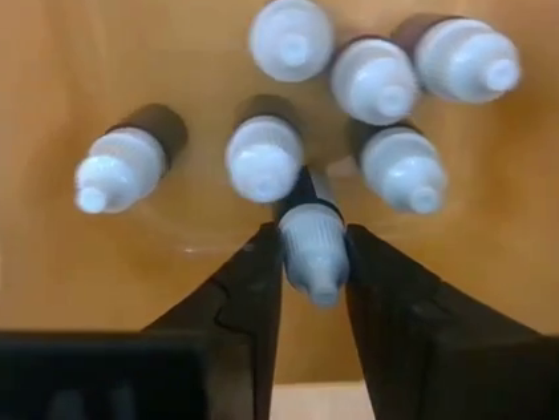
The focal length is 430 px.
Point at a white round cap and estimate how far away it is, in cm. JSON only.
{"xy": [291, 37], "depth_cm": 8.2}
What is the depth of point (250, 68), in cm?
12.4
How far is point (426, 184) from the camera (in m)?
0.092
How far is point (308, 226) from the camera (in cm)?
9.6
